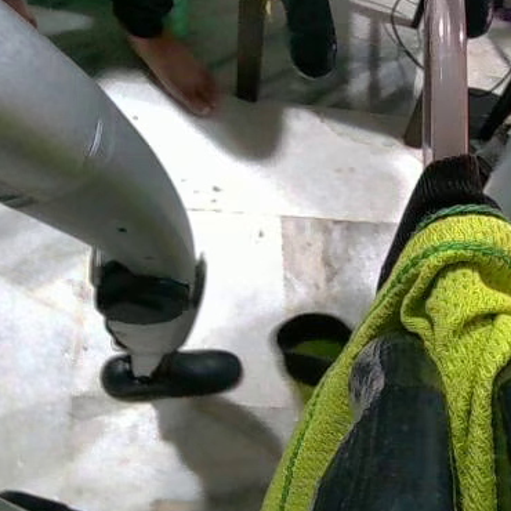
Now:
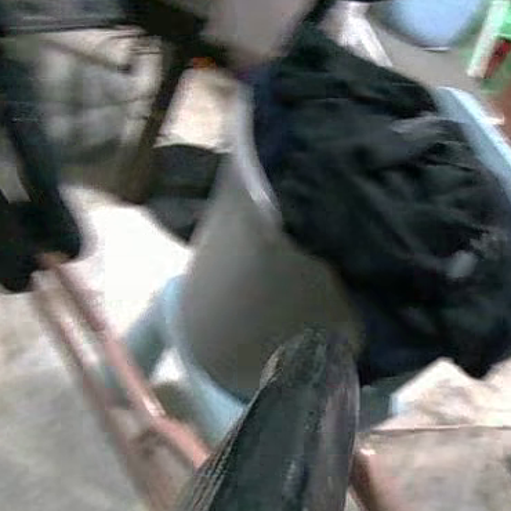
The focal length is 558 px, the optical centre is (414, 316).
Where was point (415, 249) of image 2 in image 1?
out of view
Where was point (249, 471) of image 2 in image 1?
on the gripper
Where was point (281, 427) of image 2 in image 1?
on the gripper
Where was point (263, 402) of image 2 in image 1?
on the gripper
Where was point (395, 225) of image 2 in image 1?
out of view
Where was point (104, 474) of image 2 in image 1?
hidden
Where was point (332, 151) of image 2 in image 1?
out of view
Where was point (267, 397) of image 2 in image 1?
on the gripper
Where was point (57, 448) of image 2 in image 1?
hidden
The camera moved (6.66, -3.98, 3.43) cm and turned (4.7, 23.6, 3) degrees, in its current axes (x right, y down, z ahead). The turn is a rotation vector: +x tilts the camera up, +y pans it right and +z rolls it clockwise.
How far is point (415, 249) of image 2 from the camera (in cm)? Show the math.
Same point in image 1: out of view, so can't triangulate
Depth ≈ 46.7 cm
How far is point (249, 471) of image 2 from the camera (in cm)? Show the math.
Same point in image 1: it moves with the camera, so can't triangulate
Depth ≈ 6.1 cm
